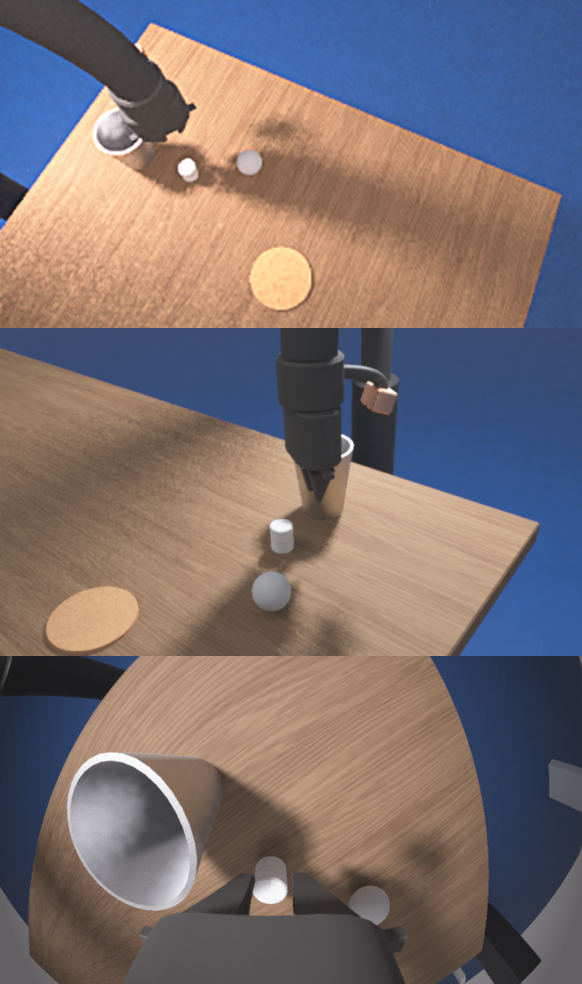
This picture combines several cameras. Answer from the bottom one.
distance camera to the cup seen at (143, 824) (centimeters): 12.6
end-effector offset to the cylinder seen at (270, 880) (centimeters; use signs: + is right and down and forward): [-0.5, 2.8, 3.4]
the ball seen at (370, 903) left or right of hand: right
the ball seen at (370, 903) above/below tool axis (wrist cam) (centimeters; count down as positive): 6.1
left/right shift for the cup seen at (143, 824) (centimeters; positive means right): -9.1
